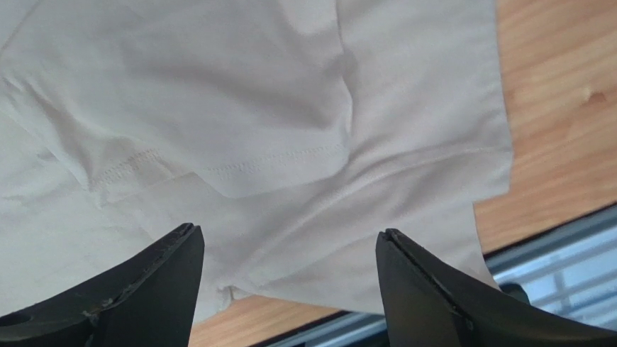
1. Quick one: depth of the cloth at column 160, row 69? Tell me briefly.
The depth is 26 cm.
2. Depth reading at pixel column 342, row 307? Tell me briefly.
Roughly 32 cm.
3. If I'm looking through this camera, how far away is pixel column 293, row 73? Tell me briefly.
Depth: 27 cm.
4. Find the distance between pixel column 293, row 73 and the cloth at column 160, row 69. Tell me briefly.
It's about 8 cm.
5. Are the camera and pixel column 181, row 126 separated by more than 10 cm? Yes or no?
Yes
6. Can you tell how far pixel column 244, row 29 is from the camera? Tell me briefly.
26 cm from the camera.
7. How far back from the lens is pixel column 613, row 177? Tell me briefly.
Roughly 32 cm.
8. depth of pixel column 367, row 240
Tell me briefly.
That's 33 cm.
